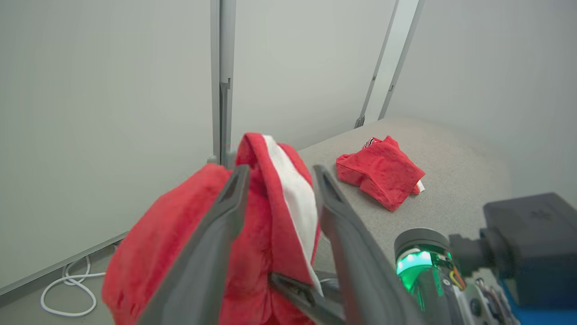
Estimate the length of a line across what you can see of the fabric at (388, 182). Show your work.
Real span ≈ 13.3 cm
Endpoints: (359, 150), (404, 200)
Apparent span = √((404 − 359)² + (200 − 150)²) = 67 px
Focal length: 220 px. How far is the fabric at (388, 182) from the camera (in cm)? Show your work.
Distance from the camera = focal length × real span / apparent span = 220 × 13.3 / 67 = 43.7 cm
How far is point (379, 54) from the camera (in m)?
1.326
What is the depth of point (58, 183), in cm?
47.4
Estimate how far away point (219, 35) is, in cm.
61.1
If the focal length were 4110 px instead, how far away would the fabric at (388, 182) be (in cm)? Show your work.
Distance from the camera = focal length × real span / apparent span = 4110 × 13.3 / 67 = 815.9 cm
